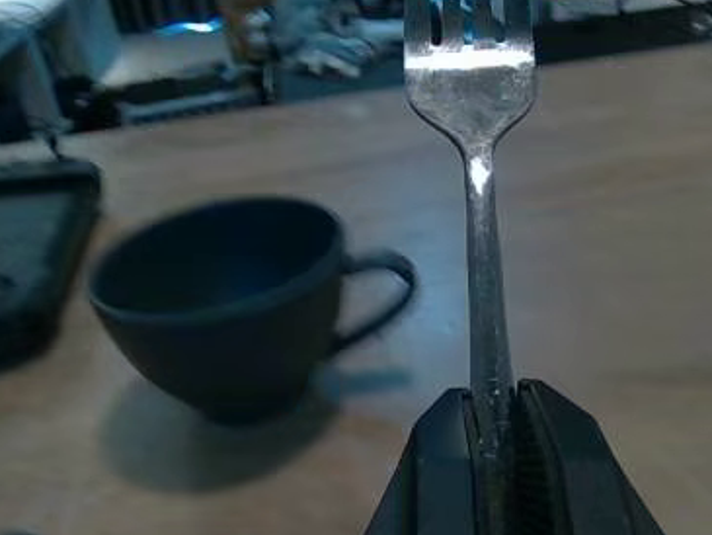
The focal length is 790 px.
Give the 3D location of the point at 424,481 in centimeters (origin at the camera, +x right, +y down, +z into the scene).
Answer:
(0.7, 2.2, 8.0)

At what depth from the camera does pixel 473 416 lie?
96 mm

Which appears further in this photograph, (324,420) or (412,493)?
(324,420)

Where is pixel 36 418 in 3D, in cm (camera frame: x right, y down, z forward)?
(-13.9, 6.6, 34.9)

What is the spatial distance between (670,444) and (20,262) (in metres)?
0.34

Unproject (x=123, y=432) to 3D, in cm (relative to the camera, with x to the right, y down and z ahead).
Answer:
(-9.6, 6.9, 33.1)

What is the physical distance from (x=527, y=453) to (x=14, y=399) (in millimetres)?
327

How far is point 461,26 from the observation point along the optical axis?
0.15m

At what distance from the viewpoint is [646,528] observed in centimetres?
7.6

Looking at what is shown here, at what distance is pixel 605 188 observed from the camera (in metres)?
0.49

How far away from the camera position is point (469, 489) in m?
0.08

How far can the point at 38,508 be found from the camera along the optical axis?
0.965ft

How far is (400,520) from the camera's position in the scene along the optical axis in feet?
0.25

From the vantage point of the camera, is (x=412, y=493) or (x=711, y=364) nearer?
(x=412, y=493)

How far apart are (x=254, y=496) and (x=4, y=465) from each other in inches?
4.40

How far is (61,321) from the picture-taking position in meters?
0.43

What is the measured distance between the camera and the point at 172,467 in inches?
11.99

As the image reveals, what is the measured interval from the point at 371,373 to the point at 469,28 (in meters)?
0.21

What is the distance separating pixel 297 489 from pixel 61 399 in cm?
13.7

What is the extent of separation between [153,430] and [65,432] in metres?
0.04
